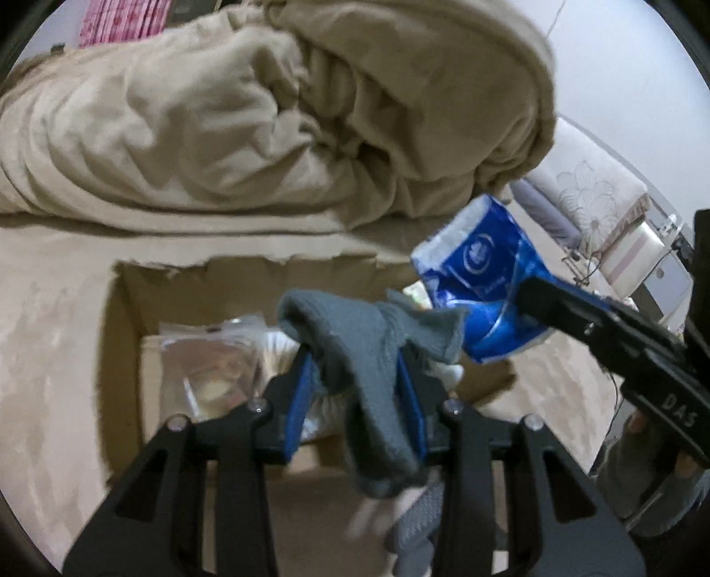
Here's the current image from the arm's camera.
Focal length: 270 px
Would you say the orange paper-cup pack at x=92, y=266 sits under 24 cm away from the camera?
I can't spot any orange paper-cup pack.
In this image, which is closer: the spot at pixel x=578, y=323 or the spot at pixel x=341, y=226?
Of the spot at pixel x=578, y=323 and the spot at pixel x=341, y=226, the shallower in depth is the spot at pixel x=578, y=323.
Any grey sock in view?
yes
